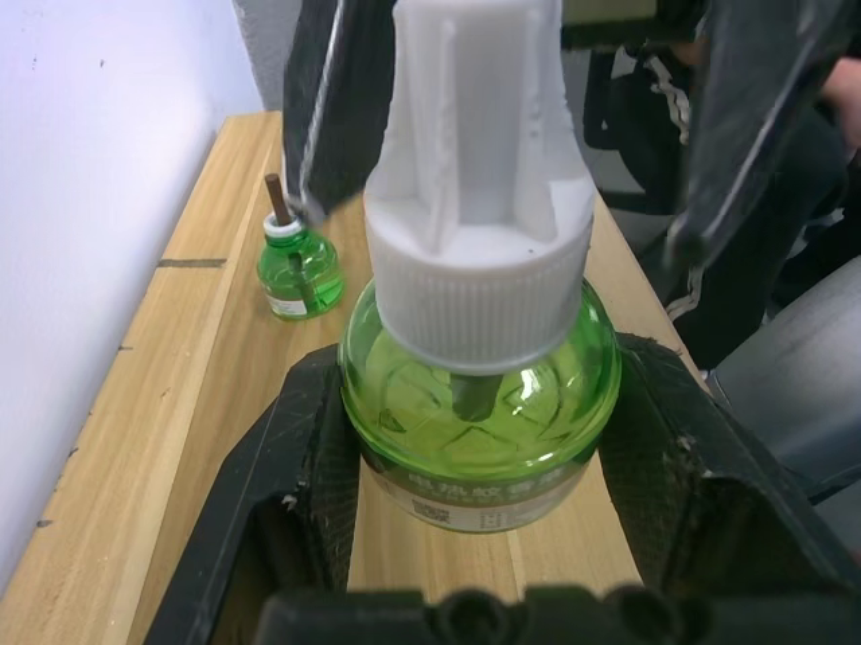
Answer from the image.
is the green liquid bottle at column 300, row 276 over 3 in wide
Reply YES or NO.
NO
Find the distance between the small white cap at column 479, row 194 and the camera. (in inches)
2.3 in from the camera.
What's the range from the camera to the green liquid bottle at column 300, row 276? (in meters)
Depth: 0.280 m.
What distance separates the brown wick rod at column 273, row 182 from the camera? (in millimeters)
Somewhere near 254 mm.
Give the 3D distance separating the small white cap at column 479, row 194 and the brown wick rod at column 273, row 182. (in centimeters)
About 21.9 cm apart.
